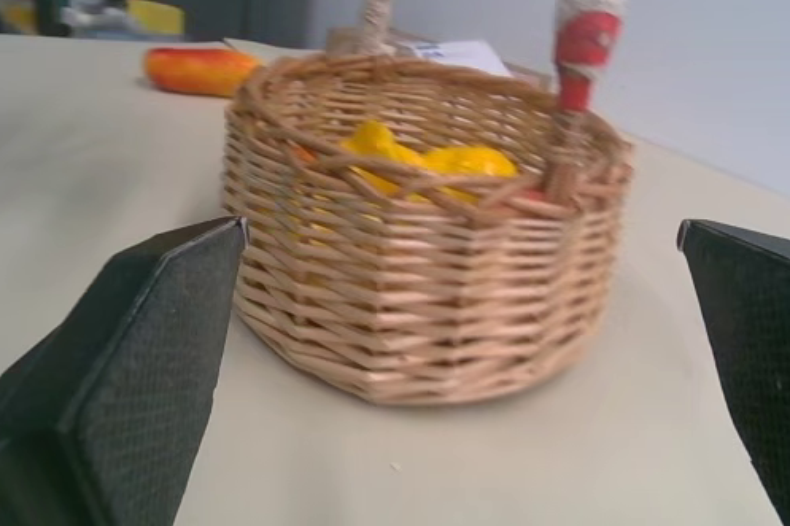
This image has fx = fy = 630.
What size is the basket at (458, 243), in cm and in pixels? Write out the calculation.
True size ≈ 17.2 cm
Opposite edges: (225, 197), (610, 273)
Size in pixels = √((610 - 225)² + (273 - 197)²) = 392 px
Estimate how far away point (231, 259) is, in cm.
9.5
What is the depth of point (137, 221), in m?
0.365
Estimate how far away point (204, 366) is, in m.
0.082
